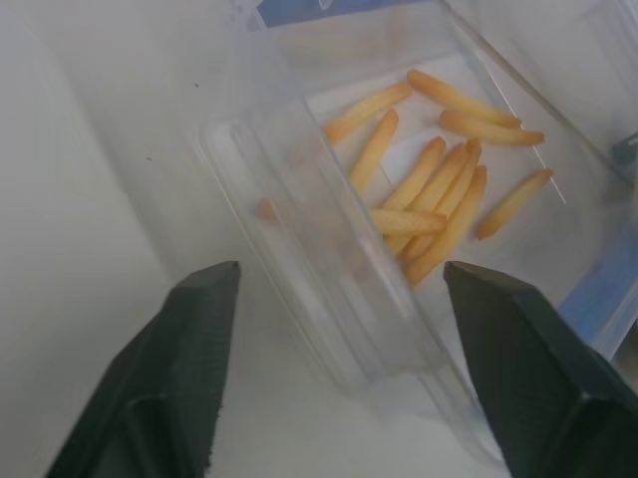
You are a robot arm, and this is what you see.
depth from camera for pixel (484, 270)
Roughly is fine. Tell me briefly.
9cm or so.

Please estimate how far pixel (79, 198) lies from pixel (411, 277). Roughly is fine. Tell me briefly.
Roughly 12cm in a straight line.

Who is nearer to the camera, pixel (522, 98) or pixel (389, 416)? Tell me briefly.
Pixel (389, 416) is in front.

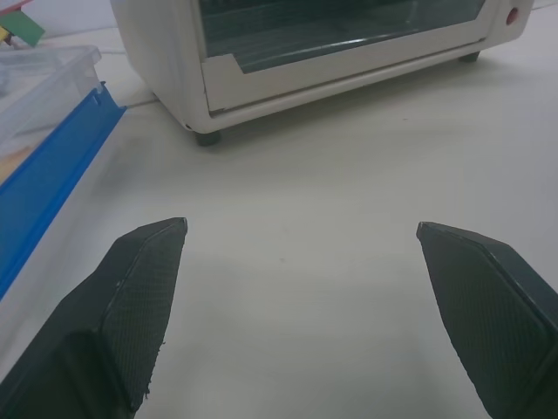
depth from camera for pixel (307, 376)
Roughly is fine. Tell me briefly.
11cm or so.

Please estimate how far pixel (366, 374) lies from pixel (182, 91). Roughly is fine. Tell me briefly.
Roughly 17cm in a straight line.

Who is nearer to the camera, pixel (366, 374) or pixel (139, 291)? Tell me briefly.
Pixel (139, 291) is in front.

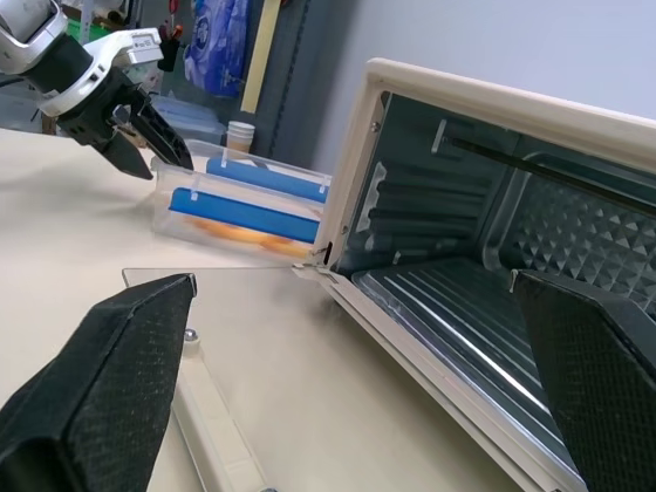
depth from camera for pixel (458, 90)
Roughly is fine. Tell me briefly.
26cm or so.

Please estimate how far pixel (432, 172) lies from pixel (336, 197). Roughly is fine. Tell me briefly.
Roughly 9cm in a straight line.

Who is nearer to the camera, pixel (486, 195) or pixel (617, 129)? Tell me briefly.
Pixel (617, 129) is in front.

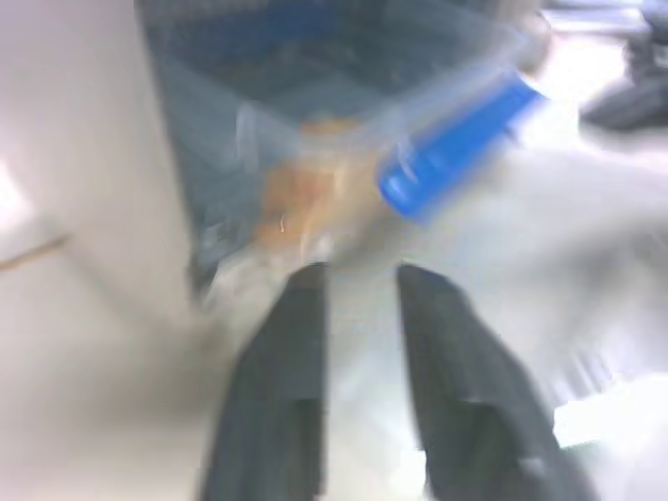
depth from camera for pixel (617, 271)
Roughly is fine. Tell me briefly.
23cm or so.

Please estimate how far pixel (604, 342) lies from pixel (642, 247). Roughly is fine. Tell me briefly.
Roughly 9cm in a straight line.

Who is nearer to the camera, pixel (470, 318) or pixel (604, 342)? Tell me briefly.
Pixel (470, 318) is in front.

